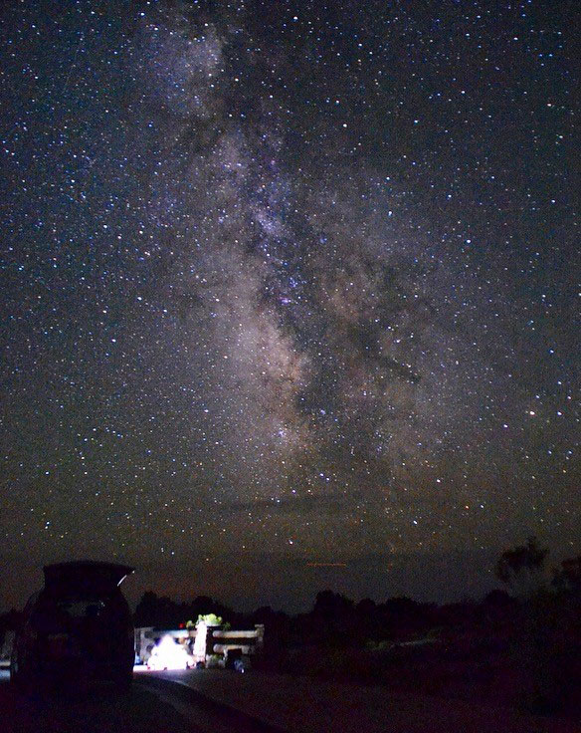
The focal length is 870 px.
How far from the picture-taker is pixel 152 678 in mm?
15945

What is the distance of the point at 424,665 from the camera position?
55.8 ft

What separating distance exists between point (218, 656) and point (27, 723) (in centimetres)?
1203

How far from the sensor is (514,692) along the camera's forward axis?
40.5ft

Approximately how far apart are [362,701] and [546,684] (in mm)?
2266

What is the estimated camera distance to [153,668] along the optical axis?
20.9m

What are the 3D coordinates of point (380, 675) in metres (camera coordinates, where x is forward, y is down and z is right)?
(16.48, 5.82, 1.70)

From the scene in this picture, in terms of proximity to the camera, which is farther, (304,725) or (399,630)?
(399,630)

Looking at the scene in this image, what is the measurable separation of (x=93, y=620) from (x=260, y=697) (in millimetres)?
2953

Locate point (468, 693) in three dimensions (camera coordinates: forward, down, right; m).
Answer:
(12.94, 4.84, 2.63)

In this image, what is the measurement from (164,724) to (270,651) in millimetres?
11931

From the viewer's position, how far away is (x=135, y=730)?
9039 mm

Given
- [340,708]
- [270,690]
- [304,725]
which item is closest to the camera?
[304,725]

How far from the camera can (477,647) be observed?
61.9 ft

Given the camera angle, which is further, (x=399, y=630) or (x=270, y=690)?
(x=399, y=630)

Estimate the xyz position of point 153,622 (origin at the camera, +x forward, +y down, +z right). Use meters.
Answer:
(41.50, 12.16, -6.49)

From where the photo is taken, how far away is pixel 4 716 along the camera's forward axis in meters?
10.2

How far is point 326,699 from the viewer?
37.1 ft

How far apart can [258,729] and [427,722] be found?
177cm

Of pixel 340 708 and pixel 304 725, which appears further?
pixel 340 708

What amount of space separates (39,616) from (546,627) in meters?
7.19

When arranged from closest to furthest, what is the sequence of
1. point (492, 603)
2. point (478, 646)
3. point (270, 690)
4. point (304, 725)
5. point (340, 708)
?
point (304, 725)
point (340, 708)
point (270, 690)
point (478, 646)
point (492, 603)

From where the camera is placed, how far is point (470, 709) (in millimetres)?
10133
